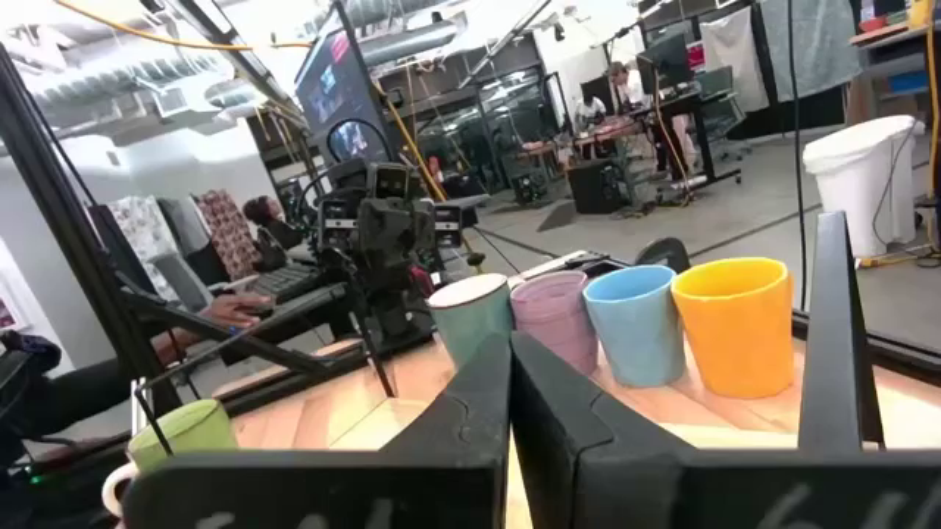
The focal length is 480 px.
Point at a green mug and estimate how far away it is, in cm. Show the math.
Pixel: (468, 306)
Opposite edges: (440, 333), (509, 299)
Apparent size = √((509 - 440)² + (333 - 299)²) = 77 px
Real size ≈ 8.5 cm
Distance from the camera = focal length × real size / apparent size = 480 × 8.5 / 77 = 53.0 cm
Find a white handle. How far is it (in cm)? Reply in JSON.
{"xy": [109, 500], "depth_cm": 45.2}
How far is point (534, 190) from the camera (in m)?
5.611
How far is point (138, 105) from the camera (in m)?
4.213
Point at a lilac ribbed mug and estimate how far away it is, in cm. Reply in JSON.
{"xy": [550, 313], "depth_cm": 49.2}
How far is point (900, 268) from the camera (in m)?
2.179
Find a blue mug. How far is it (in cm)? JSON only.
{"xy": [628, 300], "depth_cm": 43.2}
